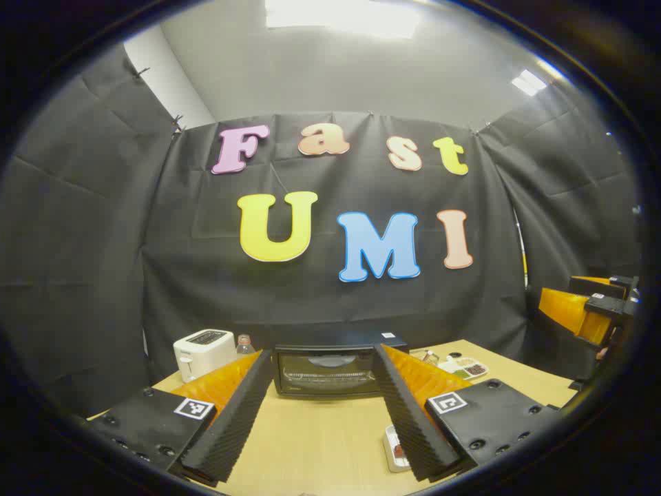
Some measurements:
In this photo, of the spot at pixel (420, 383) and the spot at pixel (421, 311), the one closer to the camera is the spot at pixel (420, 383).
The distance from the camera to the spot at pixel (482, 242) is 95.6 centimetres.
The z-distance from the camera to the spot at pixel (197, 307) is 81.9 centimetres.
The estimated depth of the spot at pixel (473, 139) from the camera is 105.6 centimetres.
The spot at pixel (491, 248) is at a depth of 93.2 centimetres.
